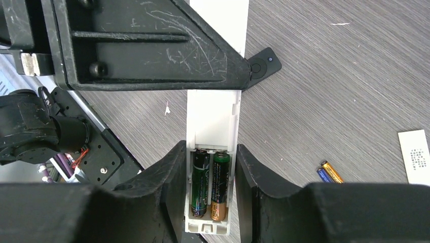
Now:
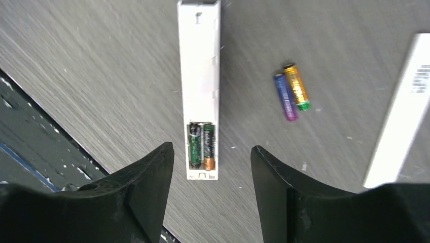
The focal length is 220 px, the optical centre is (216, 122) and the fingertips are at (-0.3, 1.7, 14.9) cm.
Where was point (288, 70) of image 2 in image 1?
[325, 166]
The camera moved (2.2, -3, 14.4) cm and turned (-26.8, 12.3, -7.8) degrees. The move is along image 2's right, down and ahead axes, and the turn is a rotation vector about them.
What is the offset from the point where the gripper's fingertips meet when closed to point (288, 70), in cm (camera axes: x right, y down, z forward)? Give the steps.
Same point in image 1: (325, 166)
Lens distortion: small
Corrected for the turn = (325, 166) rotated by (26.8, -12.3, 7.8) degrees = (271, 72)
Disparity in x = 271 - 288 = -17 px
Pixels from centre = 271 - 216 = 55 px
Depth = (focal length · move right - pixels from centre · move ahead) / disparity = (220 · 2.2 - 55 · 14.4) / (-17) = (484 - 792) / (-17) = -308 / (-17) = 18.1 cm
Right of the camera = (x - centre x) · depth / focal length = (288 - 216) · 18.1 / 220 = 5.9 cm
Down from the camera = (y - centre y) · depth / focal length = (70 - 122) · 18.1 / 220 = -4.3 cm
From the fingertips = (right, down, depth) - fingertips = (5.9, -4.3, 18.1) - (-0.3, 1.7, 14.9) = (6.2, -6.0, 3.2) cm
Between the fingers? no
